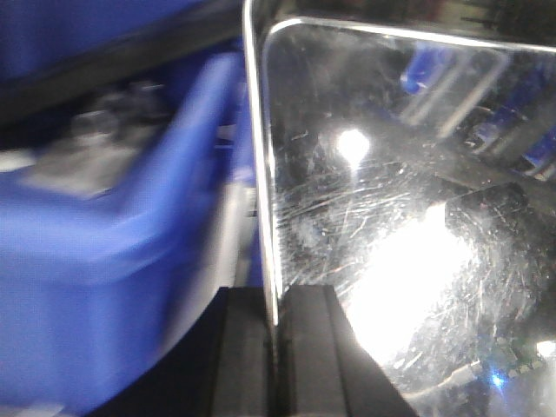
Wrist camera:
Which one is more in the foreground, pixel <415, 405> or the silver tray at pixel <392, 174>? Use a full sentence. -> For pixel <415, 405> versus the silver tray at pixel <392, 174>, closer to the camera is pixel <415, 405>.
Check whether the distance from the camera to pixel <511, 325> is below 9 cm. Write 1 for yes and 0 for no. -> 0
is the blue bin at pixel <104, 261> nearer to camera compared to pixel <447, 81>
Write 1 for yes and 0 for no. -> 1
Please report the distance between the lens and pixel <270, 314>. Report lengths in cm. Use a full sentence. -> Seen from the camera, pixel <270, 314> lies at a depth of 9.1 cm.
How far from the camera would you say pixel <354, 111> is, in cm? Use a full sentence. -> The distance from the camera to pixel <354, 111> is 19.3 cm.
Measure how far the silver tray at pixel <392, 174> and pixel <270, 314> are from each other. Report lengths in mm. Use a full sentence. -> The distance of the silver tray at pixel <392, 174> from pixel <270, 314> is about 109 mm.
